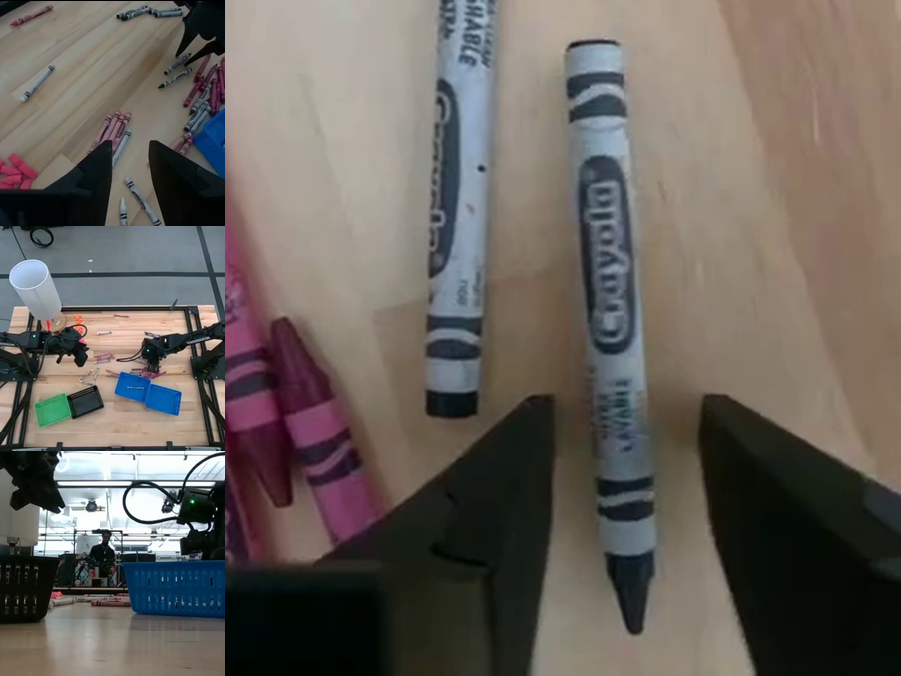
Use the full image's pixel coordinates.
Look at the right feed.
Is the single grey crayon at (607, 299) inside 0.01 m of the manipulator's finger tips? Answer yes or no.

no

